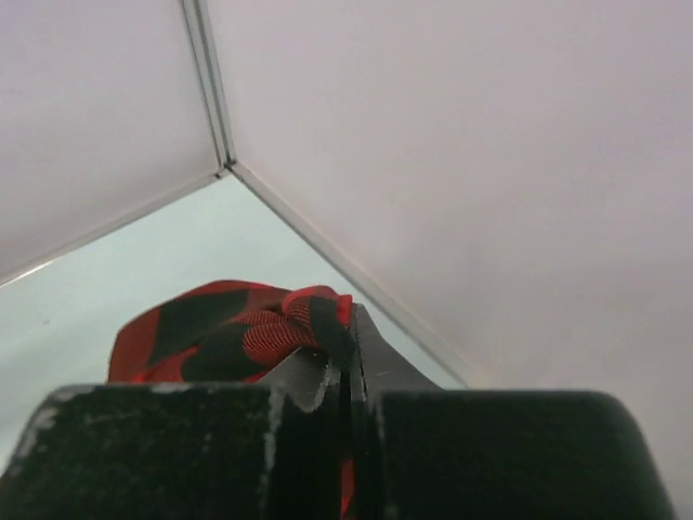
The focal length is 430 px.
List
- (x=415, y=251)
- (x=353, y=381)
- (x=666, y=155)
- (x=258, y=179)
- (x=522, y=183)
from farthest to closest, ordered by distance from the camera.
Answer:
(x=258, y=179) > (x=415, y=251) > (x=522, y=183) > (x=666, y=155) > (x=353, y=381)

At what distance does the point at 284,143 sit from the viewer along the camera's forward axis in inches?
26.56

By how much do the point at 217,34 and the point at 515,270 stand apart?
57.0 cm

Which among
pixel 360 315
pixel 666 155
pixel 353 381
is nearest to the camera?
pixel 353 381

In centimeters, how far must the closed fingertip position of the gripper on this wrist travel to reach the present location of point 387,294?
51.7

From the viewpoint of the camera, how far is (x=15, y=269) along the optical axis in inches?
26.37

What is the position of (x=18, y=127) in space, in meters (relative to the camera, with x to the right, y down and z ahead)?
(-0.463, -0.175, 0.592)

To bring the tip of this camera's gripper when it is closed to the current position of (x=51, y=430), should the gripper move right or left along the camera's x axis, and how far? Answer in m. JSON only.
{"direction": "left", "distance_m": 0.023}

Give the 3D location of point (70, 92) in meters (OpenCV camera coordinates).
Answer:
(-0.401, -0.229, 0.609)

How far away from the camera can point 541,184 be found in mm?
364

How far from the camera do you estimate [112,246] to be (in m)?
0.69

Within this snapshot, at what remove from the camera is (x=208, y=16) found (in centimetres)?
65.4

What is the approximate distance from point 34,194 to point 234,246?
31.3 centimetres

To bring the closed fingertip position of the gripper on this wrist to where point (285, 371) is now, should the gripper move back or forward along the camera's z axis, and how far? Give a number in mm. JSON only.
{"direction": "back", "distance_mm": 62}

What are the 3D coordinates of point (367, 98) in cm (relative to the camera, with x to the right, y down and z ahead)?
(1.8, -17.4, 47.7)

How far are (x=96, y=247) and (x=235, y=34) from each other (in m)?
0.40

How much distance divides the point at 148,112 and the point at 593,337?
0.71m

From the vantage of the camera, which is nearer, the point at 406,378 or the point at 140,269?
the point at 406,378

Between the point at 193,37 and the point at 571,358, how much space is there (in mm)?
689

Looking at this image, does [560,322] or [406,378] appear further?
[560,322]

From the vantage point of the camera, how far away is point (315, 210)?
0.70 m

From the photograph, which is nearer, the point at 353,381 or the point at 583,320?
the point at 353,381

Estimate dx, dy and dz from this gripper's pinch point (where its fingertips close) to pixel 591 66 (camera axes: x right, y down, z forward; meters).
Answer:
(0.165, -0.144, 0.141)

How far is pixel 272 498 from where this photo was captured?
3.3 cm

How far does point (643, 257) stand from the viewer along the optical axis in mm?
328

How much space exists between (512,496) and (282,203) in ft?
2.52

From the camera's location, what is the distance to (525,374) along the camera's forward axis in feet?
1.66
